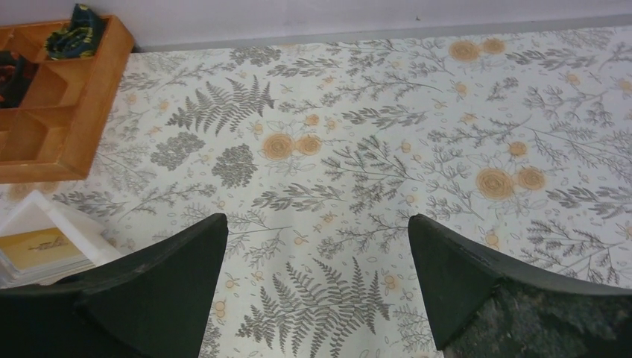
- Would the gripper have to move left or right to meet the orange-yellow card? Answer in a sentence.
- To bring the tool in line with the orange-yellow card, nudge it left.
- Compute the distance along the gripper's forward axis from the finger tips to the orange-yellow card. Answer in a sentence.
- Measured along the approach axis, the fingertips are short of the orange-yellow card by 7.4 centimetres.
